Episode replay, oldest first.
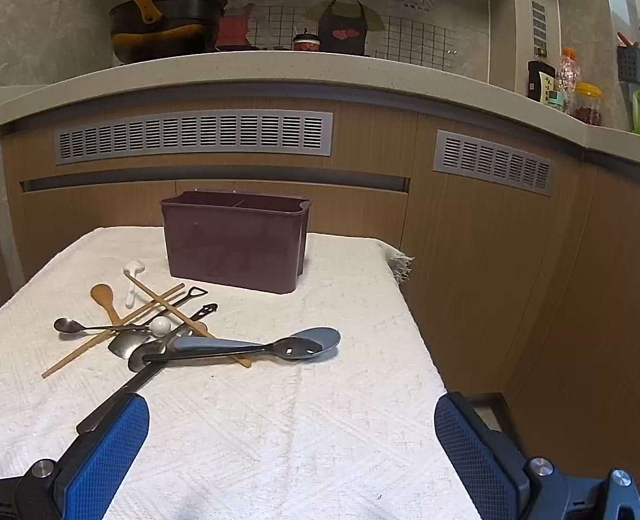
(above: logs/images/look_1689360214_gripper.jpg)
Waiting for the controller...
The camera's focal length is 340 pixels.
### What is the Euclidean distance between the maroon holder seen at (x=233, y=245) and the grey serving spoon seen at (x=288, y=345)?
approximately 15.5cm

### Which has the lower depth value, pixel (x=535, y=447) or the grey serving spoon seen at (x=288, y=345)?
the grey serving spoon seen at (x=288, y=345)

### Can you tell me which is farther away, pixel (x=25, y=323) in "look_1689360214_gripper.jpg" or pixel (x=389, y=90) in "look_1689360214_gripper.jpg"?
pixel (x=389, y=90) in "look_1689360214_gripper.jpg"

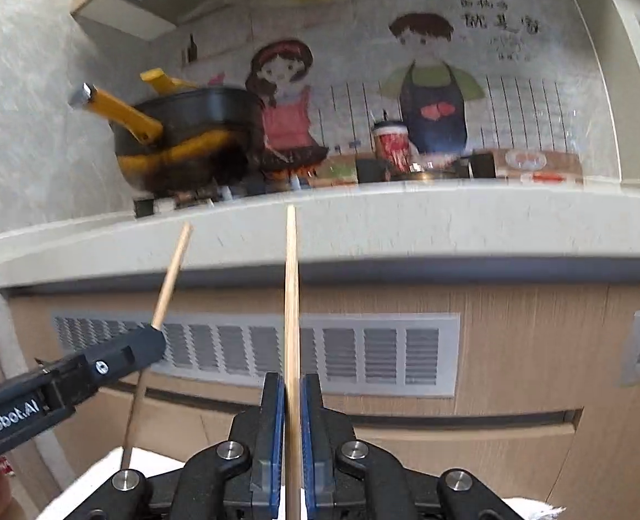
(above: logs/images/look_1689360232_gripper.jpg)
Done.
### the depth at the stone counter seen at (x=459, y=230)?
approximately 23.8cm

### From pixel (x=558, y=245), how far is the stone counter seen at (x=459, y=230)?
approximately 8.5cm

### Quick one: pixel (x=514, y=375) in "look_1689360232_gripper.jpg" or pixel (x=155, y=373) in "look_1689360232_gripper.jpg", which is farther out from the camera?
pixel (x=155, y=373) in "look_1689360232_gripper.jpg"

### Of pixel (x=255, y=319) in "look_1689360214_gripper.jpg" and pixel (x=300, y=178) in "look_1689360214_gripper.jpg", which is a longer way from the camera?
pixel (x=300, y=178) in "look_1689360214_gripper.jpg"

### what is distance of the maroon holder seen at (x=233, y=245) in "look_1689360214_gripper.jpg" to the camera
approximately 40.2cm

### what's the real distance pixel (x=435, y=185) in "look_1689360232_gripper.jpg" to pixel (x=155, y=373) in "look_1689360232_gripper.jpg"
approximately 38.2cm

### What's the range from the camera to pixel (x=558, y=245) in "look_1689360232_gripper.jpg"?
approximately 21.7cm

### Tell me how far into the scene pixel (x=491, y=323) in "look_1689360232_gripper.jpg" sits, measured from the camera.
approximately 26.5cm

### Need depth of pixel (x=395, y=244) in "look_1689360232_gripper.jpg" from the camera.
approximately 25.3cm

